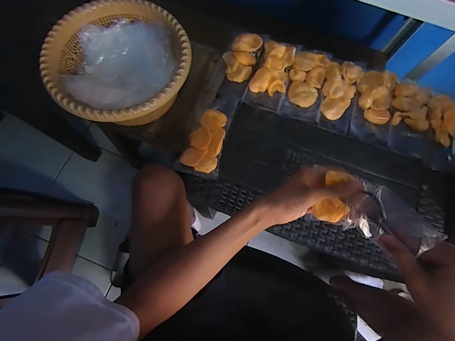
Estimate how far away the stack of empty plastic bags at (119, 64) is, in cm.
48.1
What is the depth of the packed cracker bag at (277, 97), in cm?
55.6
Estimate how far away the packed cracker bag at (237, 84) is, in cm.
56.9
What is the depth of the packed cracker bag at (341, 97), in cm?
54.8
